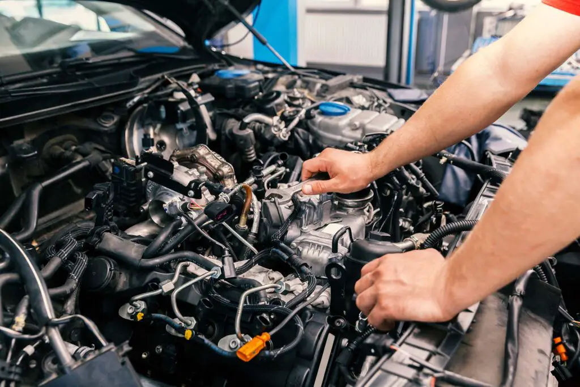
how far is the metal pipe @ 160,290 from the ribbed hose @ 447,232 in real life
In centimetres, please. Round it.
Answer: About 48cm apart.
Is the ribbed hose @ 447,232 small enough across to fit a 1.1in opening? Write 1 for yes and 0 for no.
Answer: 1
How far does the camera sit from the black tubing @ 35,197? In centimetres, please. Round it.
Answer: About 137cm from the camera.
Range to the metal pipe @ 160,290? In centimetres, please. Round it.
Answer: Roughly 120cm.
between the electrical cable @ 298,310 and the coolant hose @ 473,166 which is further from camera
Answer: The coolant hose is farther.
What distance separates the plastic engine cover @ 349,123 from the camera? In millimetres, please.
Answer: Roughly 1649mm.
